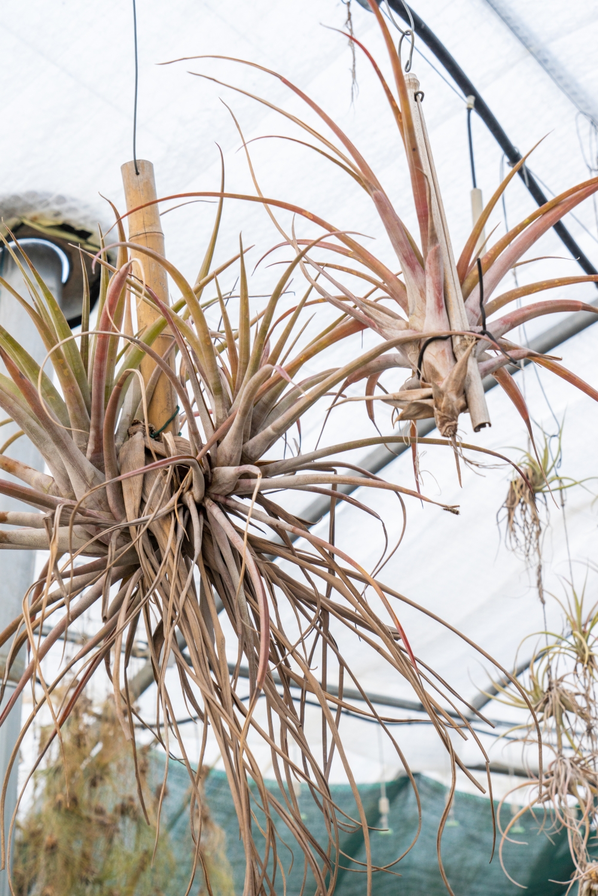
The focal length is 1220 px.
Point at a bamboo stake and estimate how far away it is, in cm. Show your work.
Position in the image: (448, 262)
Edges: (410, 75), (480, 426)
Apparent span = √((480 − 410)² + (426 − 75)²) = 358 px
Real span ≈ 29.0 cm
Depth = focal length × real span / apparent span = 1220 × 29.0 / 358 = 98.8 cm
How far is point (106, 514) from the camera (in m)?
1.116
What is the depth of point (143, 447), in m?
1.138
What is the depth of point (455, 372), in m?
0.933
